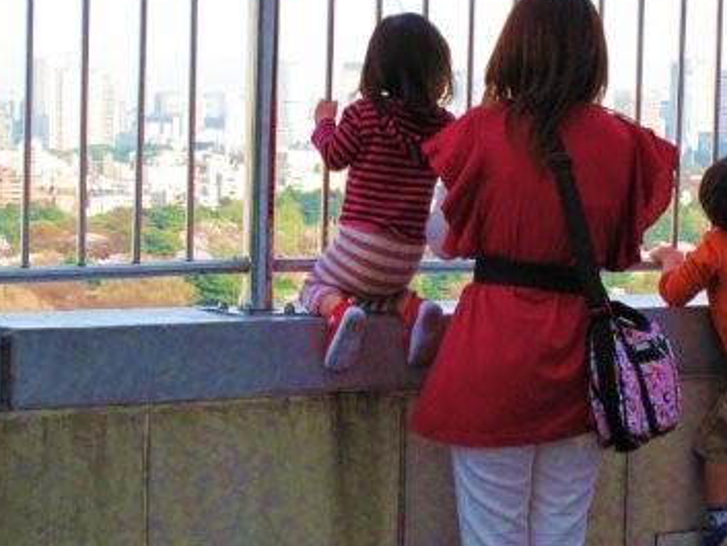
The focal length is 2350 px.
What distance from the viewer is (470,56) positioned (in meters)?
6.08

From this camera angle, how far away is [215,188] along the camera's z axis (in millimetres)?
5744

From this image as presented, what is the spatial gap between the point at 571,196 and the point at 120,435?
1.15m

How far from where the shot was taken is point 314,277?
5.76 m

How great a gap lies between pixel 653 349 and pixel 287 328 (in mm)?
865

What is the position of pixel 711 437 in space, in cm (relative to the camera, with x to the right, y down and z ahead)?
(92, 44, 619)

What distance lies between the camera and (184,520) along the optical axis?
5394 mm

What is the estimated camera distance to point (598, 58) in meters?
5.42

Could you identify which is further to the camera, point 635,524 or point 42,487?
point 635,524

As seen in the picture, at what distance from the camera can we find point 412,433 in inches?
225

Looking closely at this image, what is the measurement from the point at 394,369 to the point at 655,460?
0.88 meters

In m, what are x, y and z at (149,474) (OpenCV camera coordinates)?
(-0.48, 0.46, 5.33)

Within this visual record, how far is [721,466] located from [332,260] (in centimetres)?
125

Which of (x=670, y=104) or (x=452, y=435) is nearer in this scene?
(x=452, y=435)

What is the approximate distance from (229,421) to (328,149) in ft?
2.32

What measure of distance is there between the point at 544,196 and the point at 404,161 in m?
0.48

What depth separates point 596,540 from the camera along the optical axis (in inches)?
238

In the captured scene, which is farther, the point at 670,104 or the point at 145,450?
the point at 670,104

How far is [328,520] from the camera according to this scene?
5621mm

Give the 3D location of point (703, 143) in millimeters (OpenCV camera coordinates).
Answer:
(945, -361, 6506)

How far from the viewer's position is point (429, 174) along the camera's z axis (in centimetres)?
572
